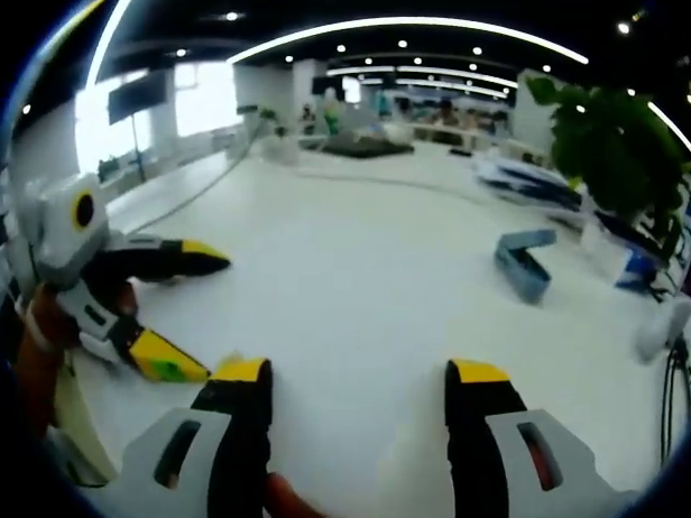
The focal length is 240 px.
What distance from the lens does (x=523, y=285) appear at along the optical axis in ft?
0.50

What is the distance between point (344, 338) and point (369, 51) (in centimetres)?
608.0

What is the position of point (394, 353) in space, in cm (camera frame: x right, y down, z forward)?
(2.8, 5.5, 12.8)

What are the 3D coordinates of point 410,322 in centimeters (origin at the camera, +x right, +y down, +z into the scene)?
(4.2, 4.2, 14.7)

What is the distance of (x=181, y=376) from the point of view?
0.10 metres

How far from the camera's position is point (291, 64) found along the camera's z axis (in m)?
4.46

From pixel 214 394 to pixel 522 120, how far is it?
5.63m

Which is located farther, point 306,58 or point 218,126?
point 306,58

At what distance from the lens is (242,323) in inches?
5.84

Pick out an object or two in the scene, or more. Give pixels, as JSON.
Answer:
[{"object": "plant", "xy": [610, 139]}]

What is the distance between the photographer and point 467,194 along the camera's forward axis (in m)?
0.35

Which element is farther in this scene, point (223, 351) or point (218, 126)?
point (218, 126)

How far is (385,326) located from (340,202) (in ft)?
0.68

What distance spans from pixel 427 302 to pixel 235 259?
174 millimetres

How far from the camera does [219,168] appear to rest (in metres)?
0.58

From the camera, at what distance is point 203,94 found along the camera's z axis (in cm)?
316.9

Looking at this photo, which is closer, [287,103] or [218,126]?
[218,126]

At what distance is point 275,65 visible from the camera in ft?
13.72
